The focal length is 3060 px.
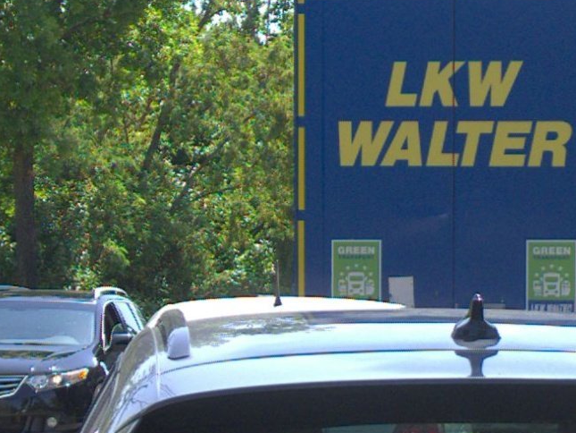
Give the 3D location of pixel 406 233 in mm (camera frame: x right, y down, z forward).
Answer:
(943, 139, 24292)

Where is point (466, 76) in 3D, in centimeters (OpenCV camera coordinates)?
(140, -109, 2420)

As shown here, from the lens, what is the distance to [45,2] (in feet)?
126

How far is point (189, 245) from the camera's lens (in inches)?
2155

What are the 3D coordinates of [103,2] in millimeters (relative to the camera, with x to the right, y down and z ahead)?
(-2350, -2703, 39020)

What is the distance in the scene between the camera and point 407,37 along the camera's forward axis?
956 inches

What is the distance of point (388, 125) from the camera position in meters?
24.3

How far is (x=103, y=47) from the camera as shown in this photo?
4075 centimetres

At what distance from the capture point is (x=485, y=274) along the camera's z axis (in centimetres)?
2418

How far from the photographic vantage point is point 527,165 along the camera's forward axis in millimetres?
24126

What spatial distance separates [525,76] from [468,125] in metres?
0.59

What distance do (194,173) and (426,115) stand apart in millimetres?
33917

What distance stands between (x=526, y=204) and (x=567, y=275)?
64 centimetres

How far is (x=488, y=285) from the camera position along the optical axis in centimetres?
2416

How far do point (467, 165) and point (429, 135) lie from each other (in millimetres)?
381

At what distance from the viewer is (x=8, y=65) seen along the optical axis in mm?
40059
